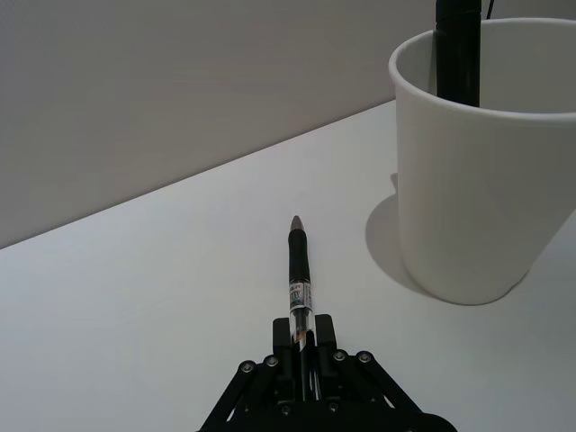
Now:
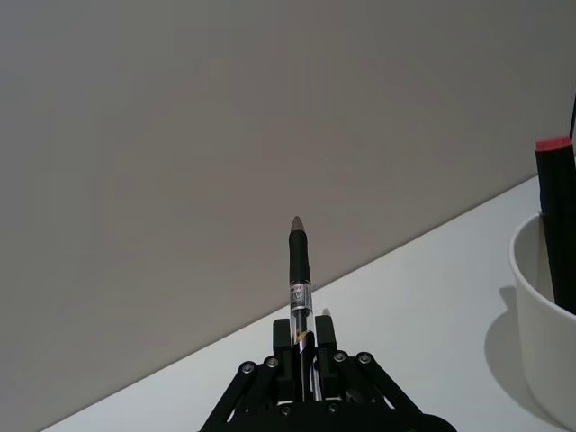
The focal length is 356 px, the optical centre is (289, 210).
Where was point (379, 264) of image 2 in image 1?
[268, 152]
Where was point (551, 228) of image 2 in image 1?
[443, 42]
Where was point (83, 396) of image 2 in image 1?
out of view
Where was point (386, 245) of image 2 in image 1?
[279, 133]
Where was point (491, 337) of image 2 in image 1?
[374, 218]
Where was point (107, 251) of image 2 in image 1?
out of view
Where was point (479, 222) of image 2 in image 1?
[380, 117]
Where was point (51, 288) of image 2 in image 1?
out of view
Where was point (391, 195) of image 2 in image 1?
[285, 68]
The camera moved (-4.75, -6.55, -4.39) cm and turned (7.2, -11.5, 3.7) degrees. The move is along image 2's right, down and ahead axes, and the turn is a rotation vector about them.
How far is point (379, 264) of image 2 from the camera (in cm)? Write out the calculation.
Same point in image 1: (268, 152)
Lens distortion: small
With the camera's turn undone = (268, 152) rotated by (-7.2, 11.5, -3.7) degrees = (337, 196)
Shift in y = 196 - 264 = -68 px
Pixels from centre = 196 - 210 = -14 px
Depth = (focal length · move down - pixels from centre · move ahead) / shift = (356 · (-6.55) - (-14) · (-4.39)) / (-68) = (-2331.8 - 61.46) / (-68) = -2393.26 / (-68) = 35.2 cm
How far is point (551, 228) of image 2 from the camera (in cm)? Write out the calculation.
Same point in image 1: (443, 42)
Lens distortion: small
With the camera's turn undone = (443, 42) rotated by (-7.2, 11.5, -3.7) degrees = (514, 67)
Shift in y = 67 - 228 = -161 px
Pixels from centre = 67 - 210 = -143 px
Depth = (focal length · move down - pixels from centre · move ahead) / shift = (356 · (-6.55) - (-143) · (-4.39)) / (-161) = (-2331.8 - 627.77) / (-161) = -2959.57 / (-161) = 18.4 cm
